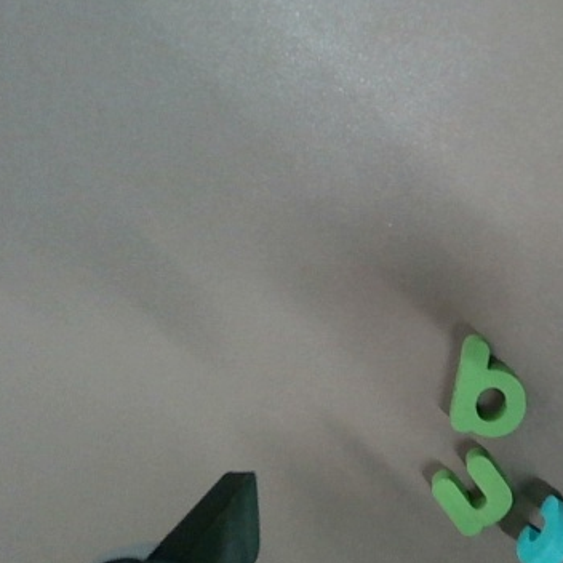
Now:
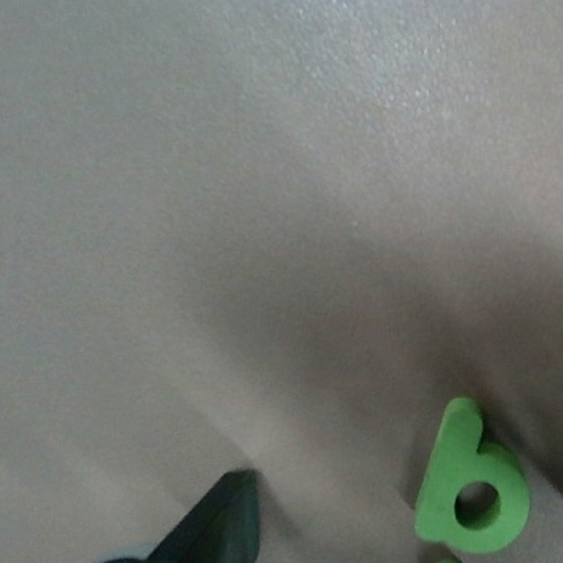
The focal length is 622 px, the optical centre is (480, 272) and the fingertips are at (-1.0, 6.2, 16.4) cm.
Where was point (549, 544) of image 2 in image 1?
[542, 429]
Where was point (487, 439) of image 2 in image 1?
[493, 358]
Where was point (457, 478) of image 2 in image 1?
[476, 387]
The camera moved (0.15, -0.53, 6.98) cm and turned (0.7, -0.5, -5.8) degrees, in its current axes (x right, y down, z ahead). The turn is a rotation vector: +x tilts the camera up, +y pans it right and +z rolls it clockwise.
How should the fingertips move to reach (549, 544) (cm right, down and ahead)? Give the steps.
Match in image 1: (542, 429)
Lens distortion: small
Without the rotation = (542, 429) rotated by (-0.7, 0.5, 5.8) degrees = (531, 443)
Parallax in y = 443 − 544 = -101 px
Pixels from centre = 443 − 272 = 171 px
Depth = (focal length × move down − pixels from centre × move ahead) / parallax = (622 × (-0.53) − 171 × 6.98) / (-101) = (-329.66 − 1193.58) / (-101) = -1523.24 / (-101) = 15.1 cm
Right of the camera = (x − centre x) × depth / focal length = (549 − 480) × 15.1 / 622 = 1.7 cm
Down from the camera = (y − centre y) × depth / focal length = (544 − 272) × 15.1 / 622 = 6.6 cm
From the fingertips = (right, down, depth) − fingertips = (1.7, 6.6, 15.1) − (-1.0, 6.2, 16.4) = (2.7, 0.4, -1.3) cm
Would closing now pinch that exact spot? maybe
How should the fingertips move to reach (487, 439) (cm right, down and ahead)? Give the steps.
Match in image 1: (493, 358)
Lens distortion: small
Without the rotation = (493, 358) rotated by (-0.7, 0.5, 5.8) degrees = (489, 367)
Parallax in y = 367 − 439 = -72 px
Pixels from centre = 367 − 272 = 95 px
Depth = (focal length × move down − pixels from centre × move ahead) / parallax = (622 × (-0.53) − 95 × 6.98) / (-72) = (-329.66 − 663.1) / (-72) = -992.76 / (-72) = 13.8 cm
Right of the camera = (x − centre x) × depth / focal length = (487 − 480) × 13.8 / 622 = 0.2 cm
Down from the camera = (y − centre y) × depth / focal length = (439 − 272) × 13.8 / 622 = 3.7 cm
From the fingertips = (right, down, depth) − fingertips = (0.2, 3.7, 13.8) − (-1.0, 6.2, 16.4) = (1.2, -2.5, -2.6) cm
Would closing now pinch that exact spot? no
